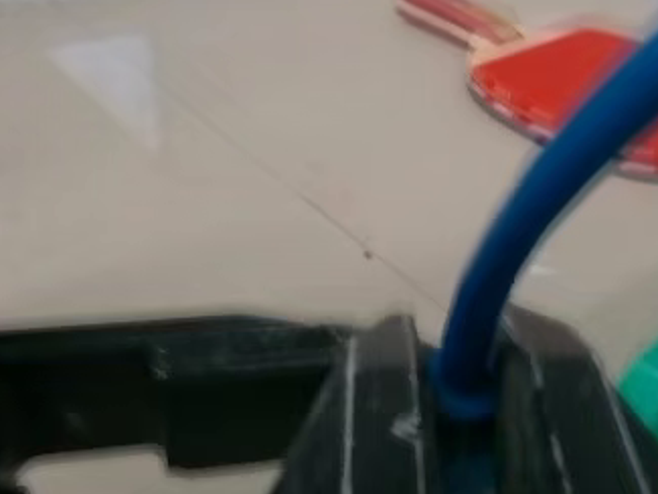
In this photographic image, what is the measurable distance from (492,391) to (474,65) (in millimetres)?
393

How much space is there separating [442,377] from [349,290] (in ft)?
0.687

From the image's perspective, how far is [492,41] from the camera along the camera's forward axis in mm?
490

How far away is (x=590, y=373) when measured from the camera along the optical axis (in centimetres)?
7.4

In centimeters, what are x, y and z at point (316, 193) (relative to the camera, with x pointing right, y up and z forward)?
(-0.5, 2.3, 34.7)

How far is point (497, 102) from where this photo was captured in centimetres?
42.5

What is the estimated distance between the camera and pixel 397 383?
74 millimetres

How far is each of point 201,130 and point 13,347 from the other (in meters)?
0.285

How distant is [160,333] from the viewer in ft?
0.377

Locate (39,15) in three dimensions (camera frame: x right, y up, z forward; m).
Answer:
(-0.174, 0.140, 0.492)

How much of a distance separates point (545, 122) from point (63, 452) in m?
0.335

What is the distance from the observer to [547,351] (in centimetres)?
7.7

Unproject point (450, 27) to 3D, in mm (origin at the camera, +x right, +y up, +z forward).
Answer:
(79, 141, 510)

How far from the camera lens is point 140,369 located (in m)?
0.112

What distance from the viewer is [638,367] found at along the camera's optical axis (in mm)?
153

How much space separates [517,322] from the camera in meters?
0.081
